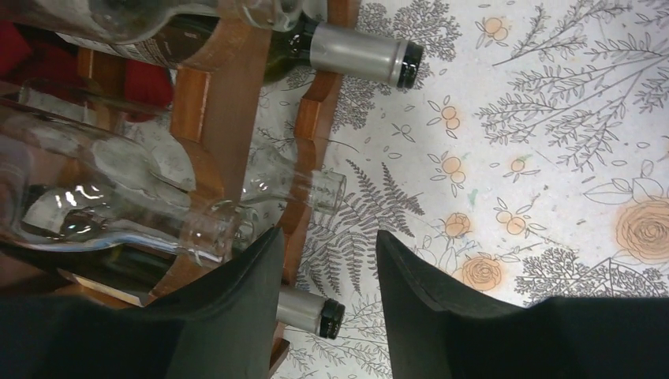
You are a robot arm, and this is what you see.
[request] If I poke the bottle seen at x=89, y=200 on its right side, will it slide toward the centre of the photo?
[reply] no
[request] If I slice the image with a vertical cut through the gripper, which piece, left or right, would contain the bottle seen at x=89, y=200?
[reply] left
